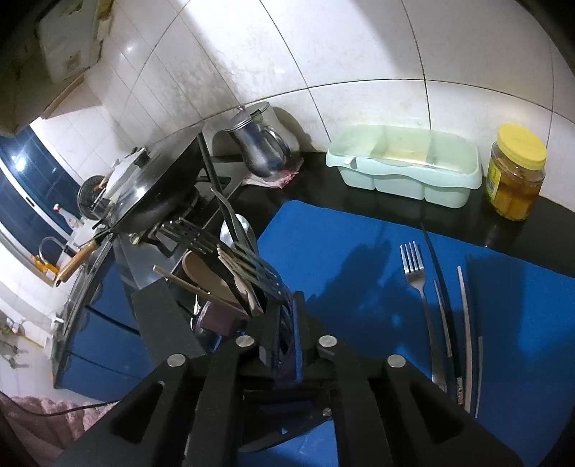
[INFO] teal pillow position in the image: teal pillow not visible
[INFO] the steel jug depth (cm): 38
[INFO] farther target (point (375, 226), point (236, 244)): point (375, 226)
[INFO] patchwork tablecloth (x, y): not in frame
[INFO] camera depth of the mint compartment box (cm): 24
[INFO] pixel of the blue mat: (341, 252)
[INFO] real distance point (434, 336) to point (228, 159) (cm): 67
